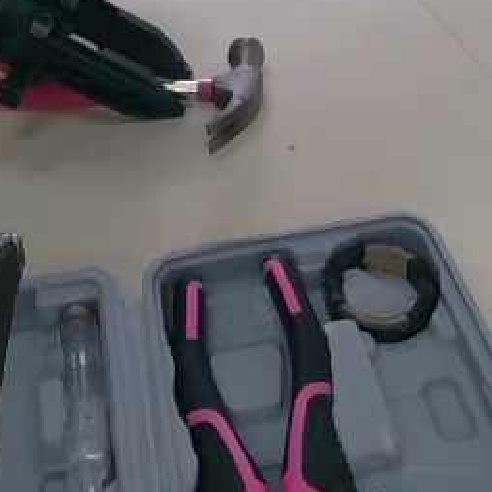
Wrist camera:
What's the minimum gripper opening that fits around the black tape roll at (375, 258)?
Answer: Roughly 4 cm
